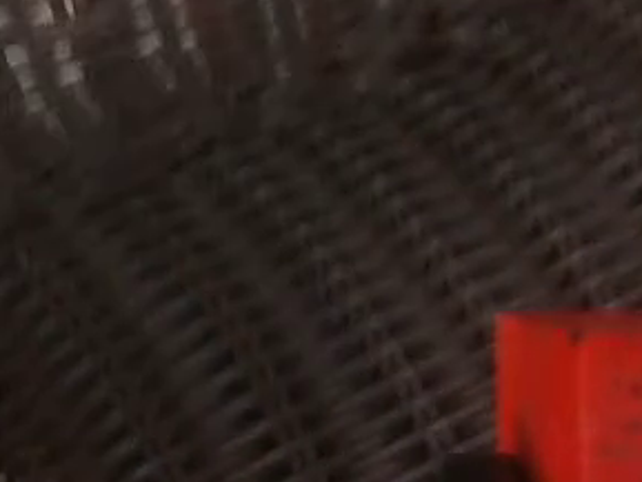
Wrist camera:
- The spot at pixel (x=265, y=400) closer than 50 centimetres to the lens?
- yes
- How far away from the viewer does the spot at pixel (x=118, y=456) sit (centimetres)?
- 24.6 centimetres
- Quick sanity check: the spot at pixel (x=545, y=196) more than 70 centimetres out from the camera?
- no
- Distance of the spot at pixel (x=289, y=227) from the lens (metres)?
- 0.265 metres
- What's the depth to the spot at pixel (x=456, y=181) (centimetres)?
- 27.3 centimetres
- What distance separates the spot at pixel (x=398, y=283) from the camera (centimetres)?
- 26.3 centimetres
